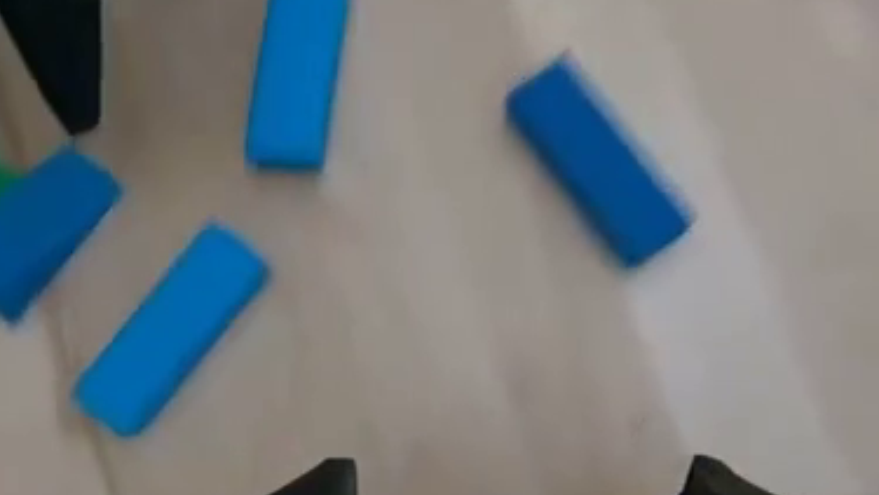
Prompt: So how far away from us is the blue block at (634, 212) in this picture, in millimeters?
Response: 245 millimeters.

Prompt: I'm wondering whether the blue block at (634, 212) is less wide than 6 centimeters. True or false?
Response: True.

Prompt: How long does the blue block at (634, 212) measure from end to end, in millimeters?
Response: 72 millimeters.

